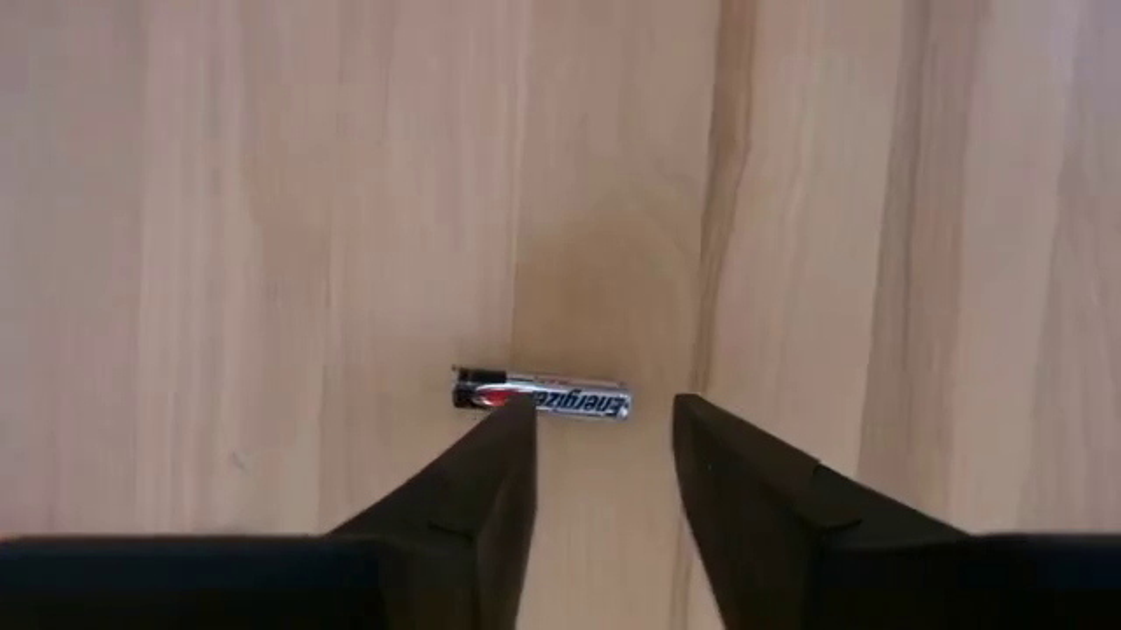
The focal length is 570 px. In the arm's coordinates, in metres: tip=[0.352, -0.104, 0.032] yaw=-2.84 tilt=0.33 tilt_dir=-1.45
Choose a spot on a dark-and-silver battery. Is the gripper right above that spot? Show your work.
Dark-and-silver battery: at (570, 396)
Going straight down, the gripper lands at: (599, 396)
Gap right in the picture ≈ -0.007 m
Gap up in the picture ≈ 0.000 m
Picture right, in the arm's axes = (cos(yaw), sin(yaw)) = (cos(-2.84), sin(-2.84)) = (-0.955, -0.297)
Picture up, in the arm's axes = (-sin(yaw), cos(yaw)) = (0.297, -0.955)
Move = gap right × picture right + gap up × picture up = -0.007 × (-0.955, -0.297) + 0.000 × (0.297, -0.955) = (0.007, 0.002) m
New position = tip + move = (0.352, -0.104) + (0.007, 0.002) = (0.359, -0.102) m
Distance to move = √(0.007² + 0.002²) = 0.007 m
Lined up (within 0.02 m)? 0.007 < 0.02, so yes
